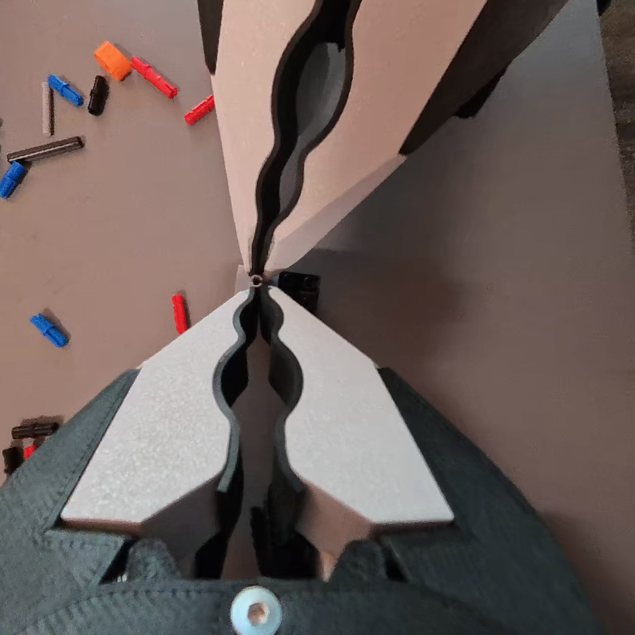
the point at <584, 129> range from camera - 8 inches
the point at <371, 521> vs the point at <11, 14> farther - the point at <11, 14>
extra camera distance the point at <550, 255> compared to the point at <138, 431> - 4 inches
